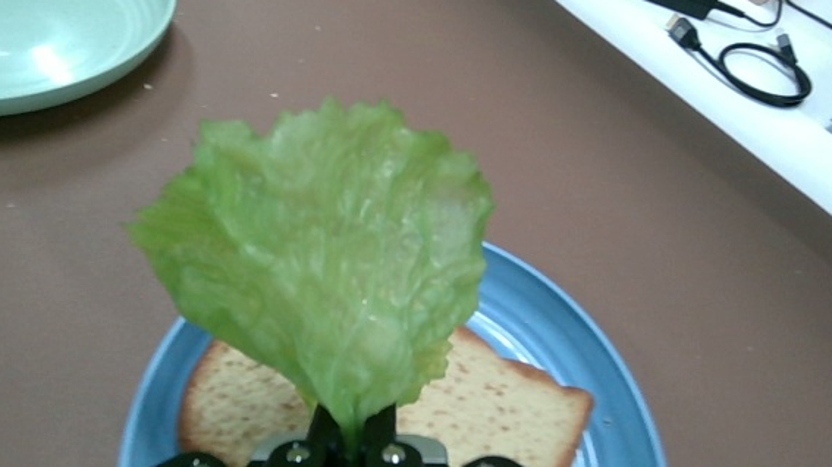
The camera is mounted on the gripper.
Is the width of the lettuce @ x=316, y=241 above 200 mm?
A) No
B) Yes
Answer: A)
Please identify which of the lettuce @ x=316, y=241 and the bread slice @ x=495, y=404 is nearest the camera.
A) the lettuce
B) the bread slice
Answer: A)
